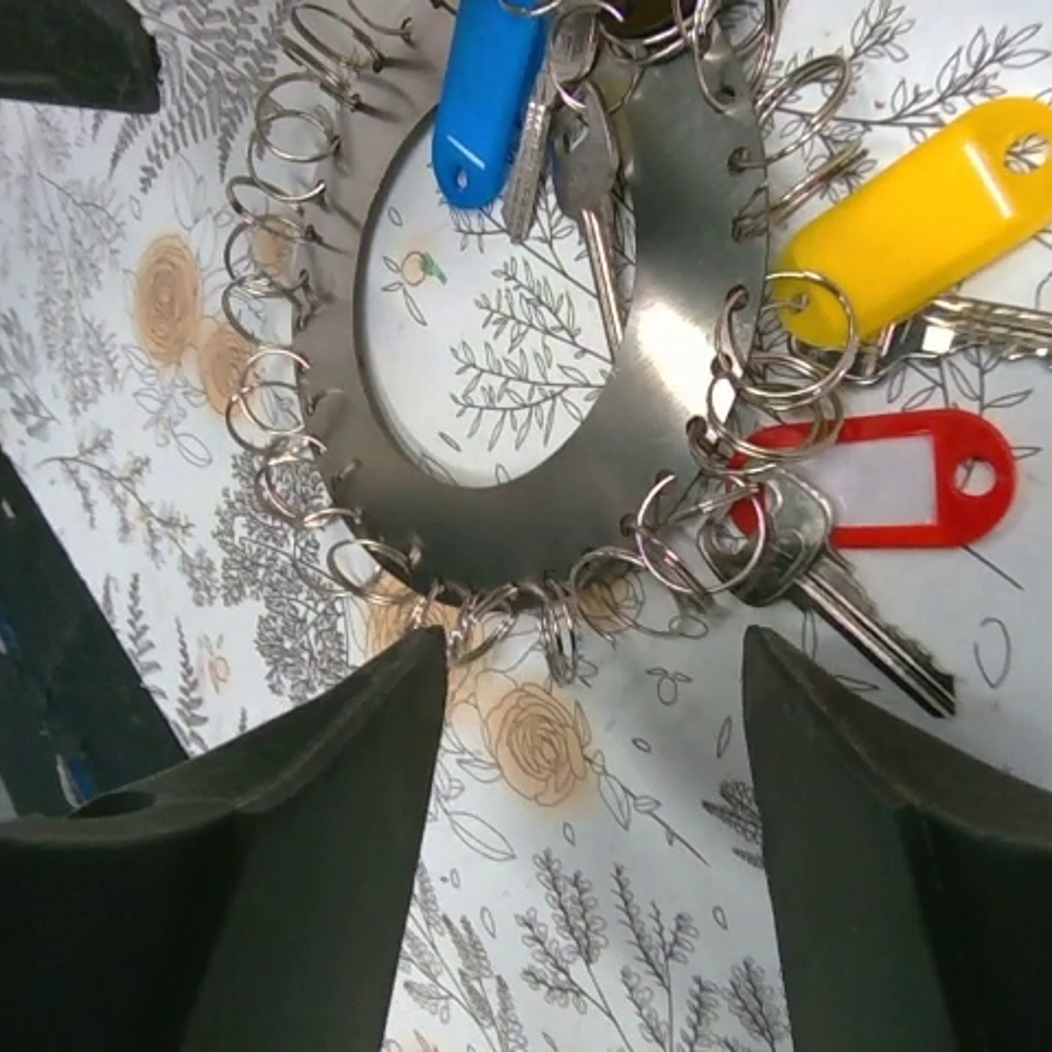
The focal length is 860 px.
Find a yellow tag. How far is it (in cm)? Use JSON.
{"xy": [945, 209], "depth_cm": 12.9}
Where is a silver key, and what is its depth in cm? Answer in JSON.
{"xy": [570, 53], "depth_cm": 16.3}
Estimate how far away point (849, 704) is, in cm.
10.6
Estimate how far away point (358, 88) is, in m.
0.211
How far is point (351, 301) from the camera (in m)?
0.215
